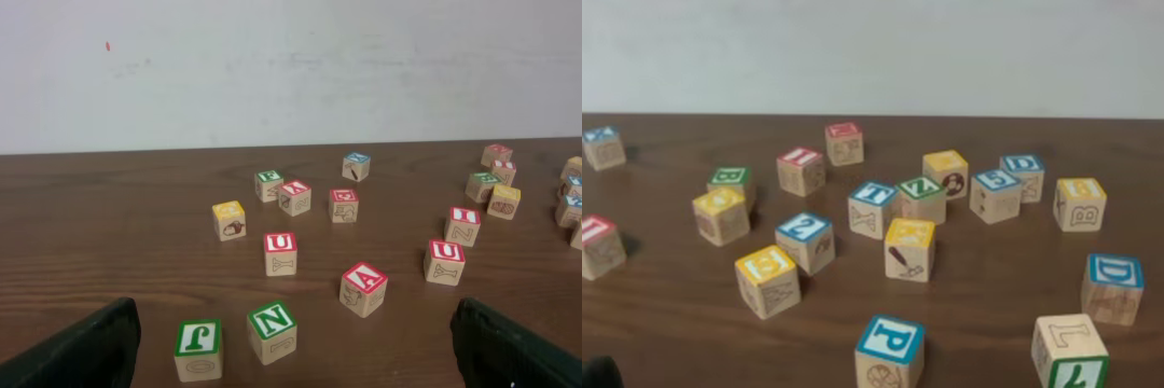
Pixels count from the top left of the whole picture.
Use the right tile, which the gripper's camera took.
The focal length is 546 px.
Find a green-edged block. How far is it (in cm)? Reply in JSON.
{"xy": [1068, 356], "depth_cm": 27.8}
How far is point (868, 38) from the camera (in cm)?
57.5
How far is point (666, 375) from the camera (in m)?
0.312
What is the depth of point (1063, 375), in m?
0.284
